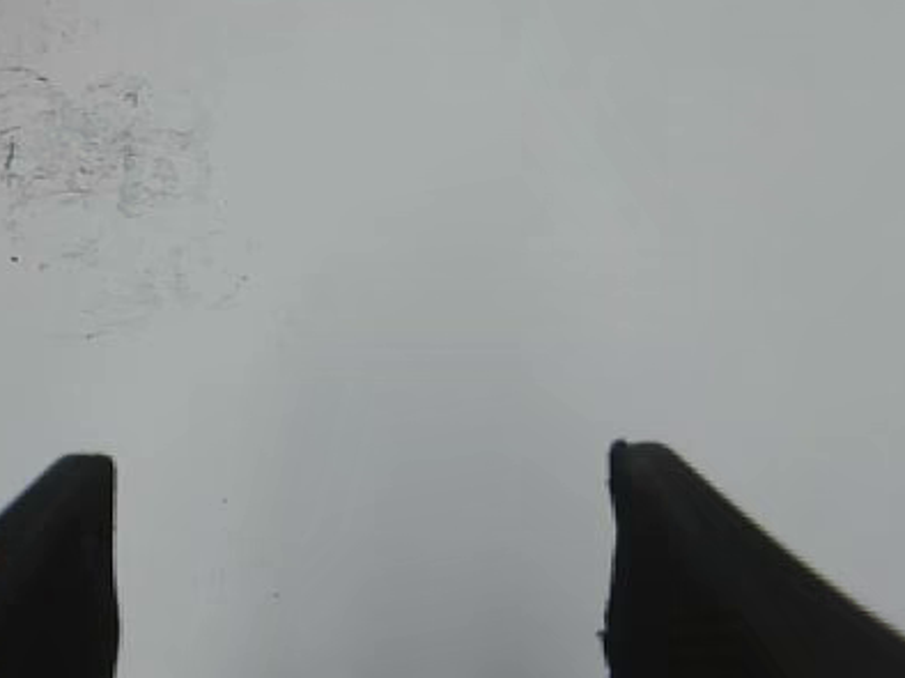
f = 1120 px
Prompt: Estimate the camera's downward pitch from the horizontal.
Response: 58 degrees

